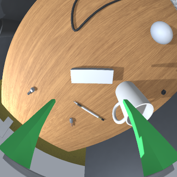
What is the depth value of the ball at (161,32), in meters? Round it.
0.11 meters.

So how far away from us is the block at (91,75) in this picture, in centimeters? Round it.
21 centimeters.

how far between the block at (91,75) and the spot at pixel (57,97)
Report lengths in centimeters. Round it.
15 centimeters.

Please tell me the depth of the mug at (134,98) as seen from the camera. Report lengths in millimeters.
152 millimeters.

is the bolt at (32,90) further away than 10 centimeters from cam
Yes.

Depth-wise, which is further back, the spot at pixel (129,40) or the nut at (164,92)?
The nut at (164,92).

